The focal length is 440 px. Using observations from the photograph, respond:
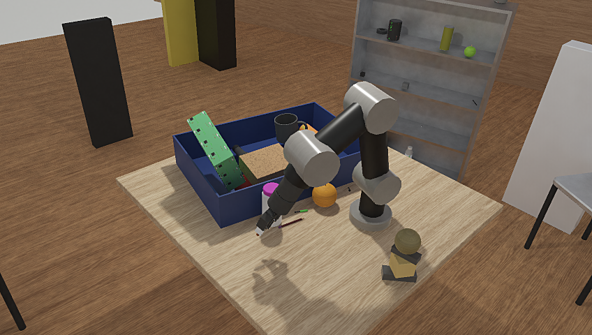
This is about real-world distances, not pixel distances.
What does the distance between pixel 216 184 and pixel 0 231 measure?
156.6cm

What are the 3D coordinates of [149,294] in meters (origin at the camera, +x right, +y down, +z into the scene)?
(-0.678, 0.588, 2.029)

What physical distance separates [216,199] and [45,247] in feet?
4.80

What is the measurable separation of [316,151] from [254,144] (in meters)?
0.75

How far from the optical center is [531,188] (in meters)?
2.56

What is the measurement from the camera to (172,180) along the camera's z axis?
151.4 centimetres

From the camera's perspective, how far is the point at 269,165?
1400 millimetres

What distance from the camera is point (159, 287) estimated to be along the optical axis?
2065mm

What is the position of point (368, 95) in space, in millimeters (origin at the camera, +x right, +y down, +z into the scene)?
(183, -180, 1098)

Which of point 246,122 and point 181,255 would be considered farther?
point 181,255

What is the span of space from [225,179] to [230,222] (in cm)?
13.5

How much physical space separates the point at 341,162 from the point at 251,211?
0.35 meters

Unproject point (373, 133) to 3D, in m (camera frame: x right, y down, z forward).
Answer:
(0.197, -0.087, 1.120)

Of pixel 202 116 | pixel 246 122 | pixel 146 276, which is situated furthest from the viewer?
pixel 146 276

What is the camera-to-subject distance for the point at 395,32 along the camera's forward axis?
255.3cm

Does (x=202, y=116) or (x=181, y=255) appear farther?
(x=181, y=255)

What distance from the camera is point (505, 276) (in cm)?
221.4

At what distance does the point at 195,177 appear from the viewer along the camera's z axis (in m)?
1.41

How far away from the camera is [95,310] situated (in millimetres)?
1941

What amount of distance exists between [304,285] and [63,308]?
1.35 m

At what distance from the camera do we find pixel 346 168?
149.6cm

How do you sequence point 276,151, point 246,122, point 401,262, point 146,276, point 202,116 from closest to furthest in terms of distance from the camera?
point 401,262, point 202,116, point 276,151, point 246,122, point 146,276

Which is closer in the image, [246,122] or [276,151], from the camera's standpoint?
[276,151]
